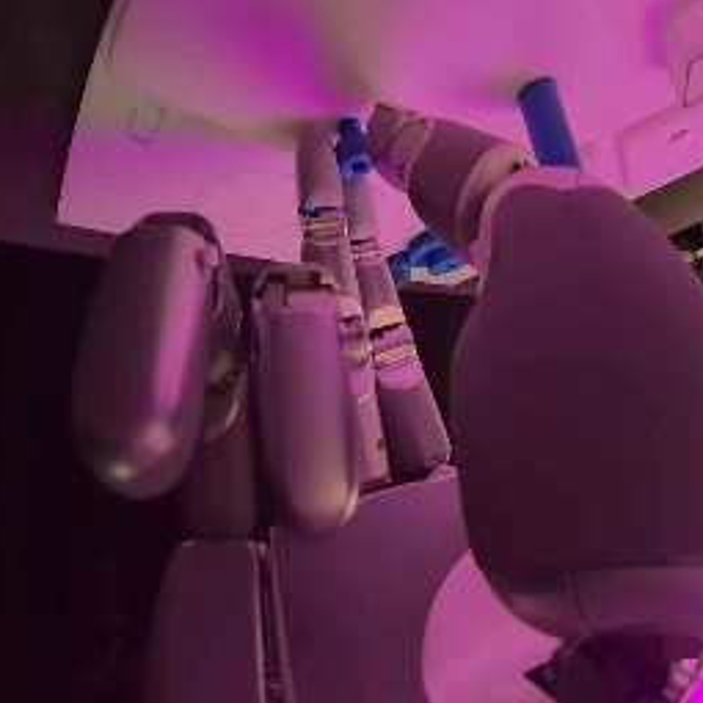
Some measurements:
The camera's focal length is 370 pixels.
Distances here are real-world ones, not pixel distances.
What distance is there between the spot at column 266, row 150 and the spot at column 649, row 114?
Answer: About 21.0 centimeters
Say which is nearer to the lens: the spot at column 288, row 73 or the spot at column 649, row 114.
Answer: The spot at column 288, row 73
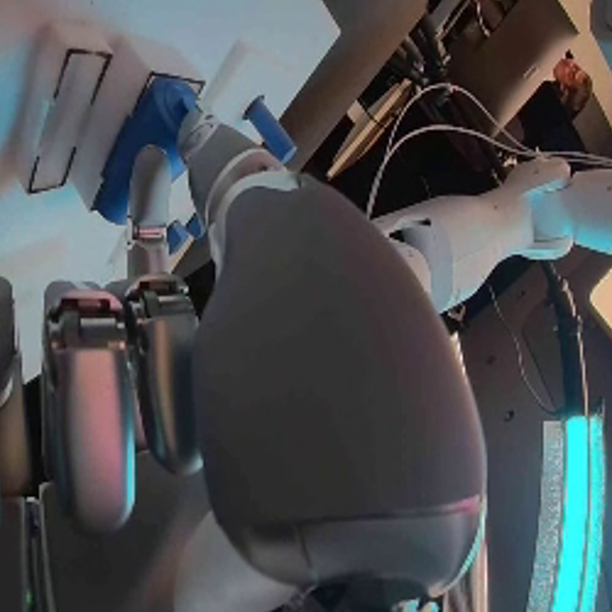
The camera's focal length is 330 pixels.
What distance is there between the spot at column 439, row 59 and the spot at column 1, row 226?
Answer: About 84.2 centimeters
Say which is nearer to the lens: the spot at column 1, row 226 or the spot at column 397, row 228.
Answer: The spot at column 1, row 226
